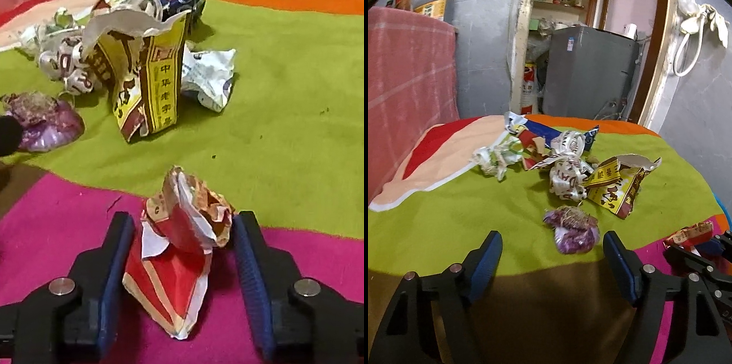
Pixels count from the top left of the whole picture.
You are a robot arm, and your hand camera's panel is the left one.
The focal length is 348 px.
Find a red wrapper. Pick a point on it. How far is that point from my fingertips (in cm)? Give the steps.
Where the fingertips would meet: at (182, 227), depth ≈ 12.9 cm
Red wrapper: at (174, 263), depth ≈ 10.3 cm
Ahead = object depth - fingertip depth = 10.3 - 12.9 = -2.6 cm
Right of the fingertips ≈ -0.3 cm
Down from the fingertips ≈ 0.5 cm
Straight-line distance = √(ahead² + right² + down²) = √((-2.6)² + (-0.3)² + 0.5²) = 2.7 cm
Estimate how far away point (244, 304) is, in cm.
9.7
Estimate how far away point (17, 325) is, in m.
0.062
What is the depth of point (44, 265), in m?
0.115
